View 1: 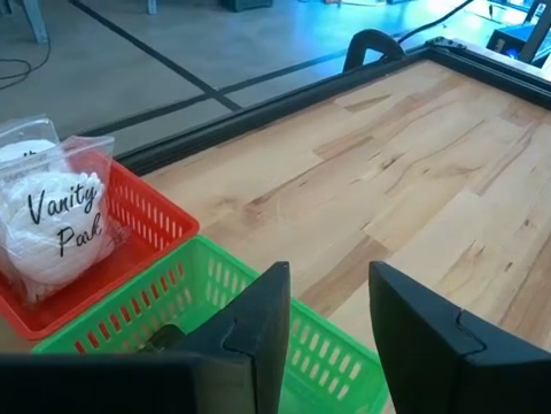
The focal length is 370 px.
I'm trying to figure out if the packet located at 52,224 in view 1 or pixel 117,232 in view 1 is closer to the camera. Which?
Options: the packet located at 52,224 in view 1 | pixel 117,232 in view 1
the packet located at 52,224 in view 1
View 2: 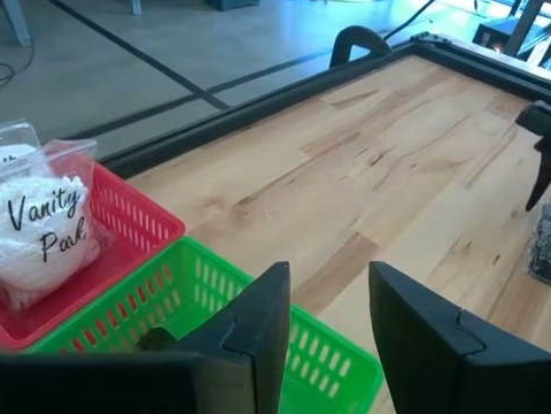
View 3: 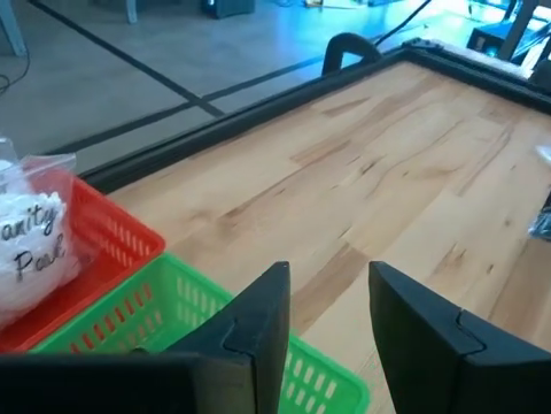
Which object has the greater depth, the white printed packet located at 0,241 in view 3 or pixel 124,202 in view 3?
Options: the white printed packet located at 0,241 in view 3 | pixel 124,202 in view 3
pixel 124,202 in view 3
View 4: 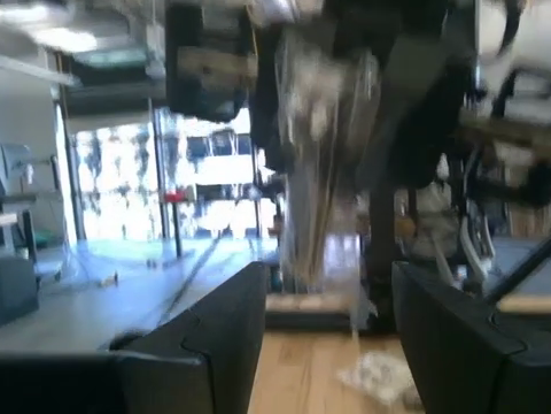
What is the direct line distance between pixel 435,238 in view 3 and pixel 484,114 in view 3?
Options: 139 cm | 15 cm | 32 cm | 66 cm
32 cm
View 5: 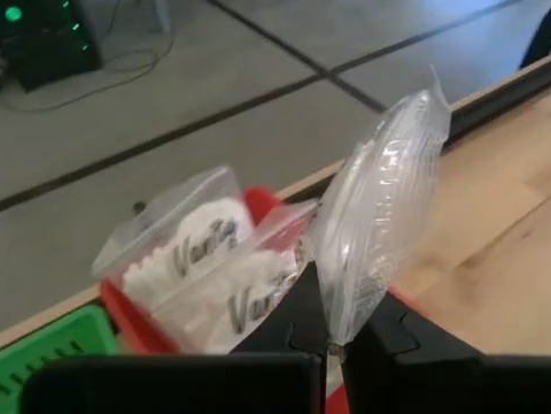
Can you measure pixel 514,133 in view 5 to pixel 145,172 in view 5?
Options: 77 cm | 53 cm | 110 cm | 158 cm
158 cm
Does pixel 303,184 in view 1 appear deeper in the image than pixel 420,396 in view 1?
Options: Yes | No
Yes
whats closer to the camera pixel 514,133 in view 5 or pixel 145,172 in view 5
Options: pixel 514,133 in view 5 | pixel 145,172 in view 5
pixel 514,133 in view 5
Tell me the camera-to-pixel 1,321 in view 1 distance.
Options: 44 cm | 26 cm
26 cm
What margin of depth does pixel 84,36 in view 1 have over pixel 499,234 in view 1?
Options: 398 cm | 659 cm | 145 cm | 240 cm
240 cm
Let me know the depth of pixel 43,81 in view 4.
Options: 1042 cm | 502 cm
502 cm
